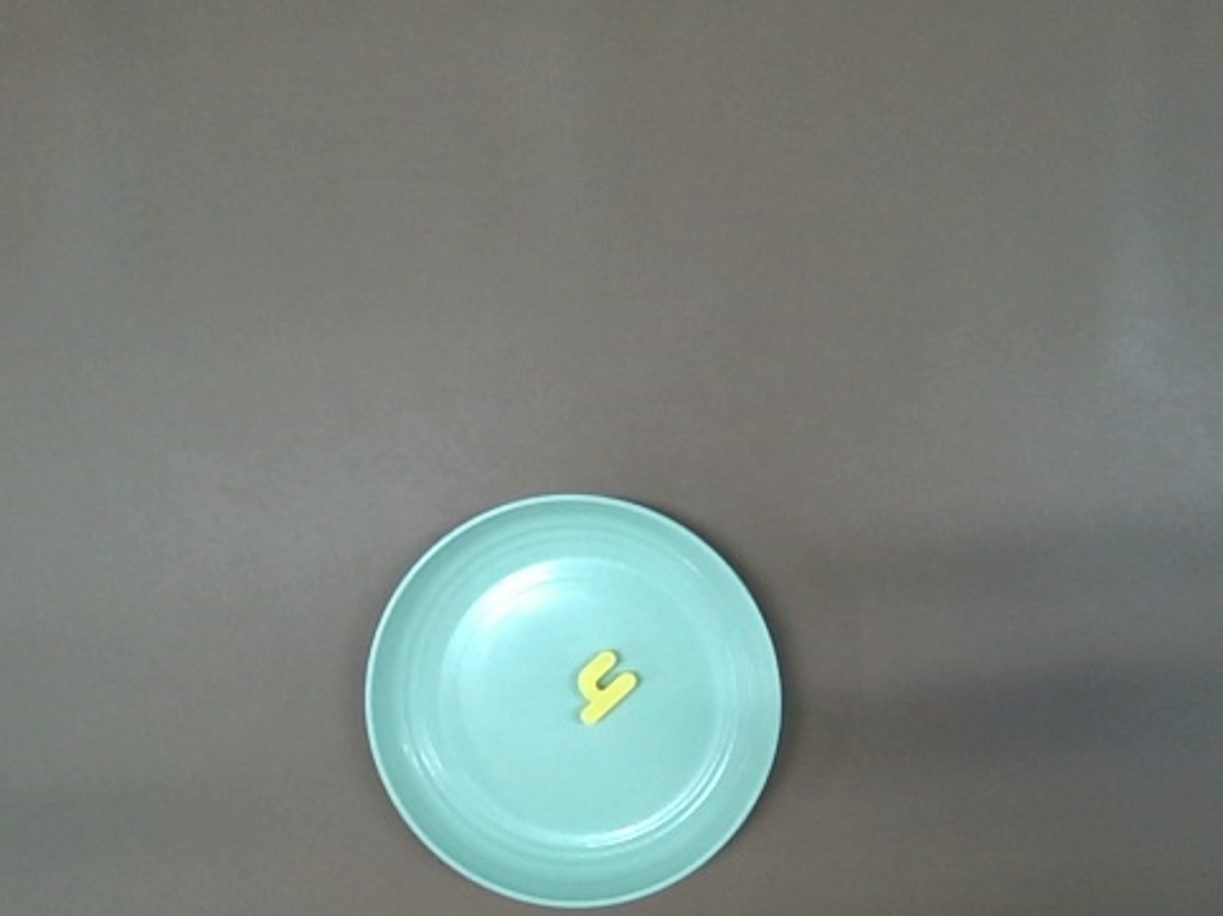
> Estimate the plate located at [579, 709]'s real width, not how big it looks in the image. No need to be exact.
199mm.
> Find the distance between the plate located at [579, 709] and the camera. No need to be exact.
488mm.
